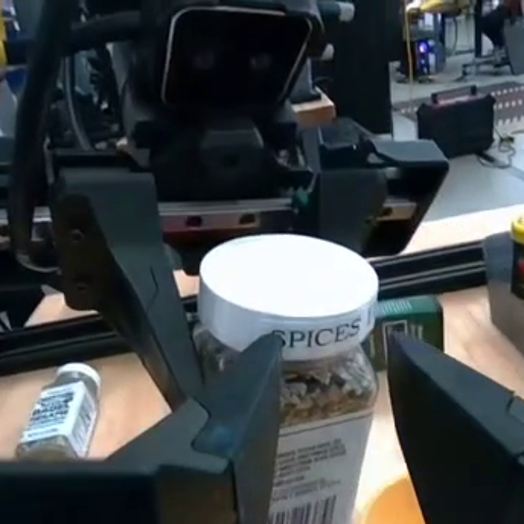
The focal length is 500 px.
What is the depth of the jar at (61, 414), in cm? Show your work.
True span: about 5.4 cm
Edge pixels: (36, 404), (94, 428)
Span in pixels = sqrt((94 - 36)^2 + (428 - 404)^2) = 63 px
Depth = focal length * true span / span in pixels = 500 * 5.4 / 63 = 42.9 cm
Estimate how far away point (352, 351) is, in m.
0.13
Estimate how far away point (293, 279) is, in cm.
13.0
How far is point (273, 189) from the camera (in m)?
0.19
